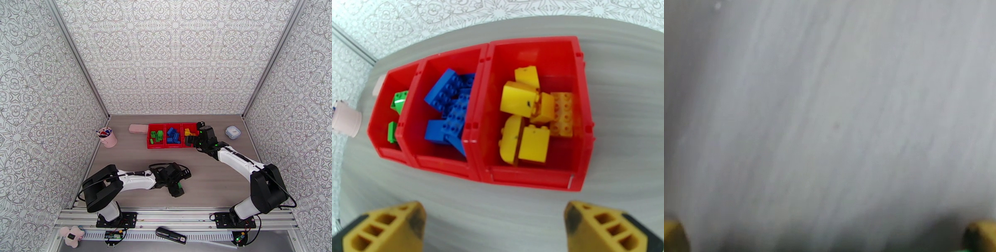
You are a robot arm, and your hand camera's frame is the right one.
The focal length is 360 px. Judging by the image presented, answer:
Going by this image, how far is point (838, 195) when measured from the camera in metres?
0.098

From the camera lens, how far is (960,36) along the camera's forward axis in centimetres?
9.6

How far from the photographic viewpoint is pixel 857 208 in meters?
0.099

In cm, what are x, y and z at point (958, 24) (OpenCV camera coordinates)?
(3.8, -2.9, 9.5)

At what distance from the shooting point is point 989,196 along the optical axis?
0.330 ft

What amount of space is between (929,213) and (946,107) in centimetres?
3.2

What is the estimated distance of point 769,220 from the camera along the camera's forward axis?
9.8cm

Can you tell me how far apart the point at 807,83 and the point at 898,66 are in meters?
0.026

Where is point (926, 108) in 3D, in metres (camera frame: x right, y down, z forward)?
(0.027, -0.004, 0.097)

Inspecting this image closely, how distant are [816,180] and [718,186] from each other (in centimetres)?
2.8

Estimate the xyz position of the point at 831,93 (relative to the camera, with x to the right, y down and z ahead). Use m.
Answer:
(0.001, -0.009, 0.096)

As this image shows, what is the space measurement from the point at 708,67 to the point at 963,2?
0.077 metres

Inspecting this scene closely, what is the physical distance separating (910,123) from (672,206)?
0.244 ft

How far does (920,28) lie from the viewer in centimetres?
9.5

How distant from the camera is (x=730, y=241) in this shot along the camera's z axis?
0.099 meters

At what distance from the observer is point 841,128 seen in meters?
0.097

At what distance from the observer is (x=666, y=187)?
9.6cm
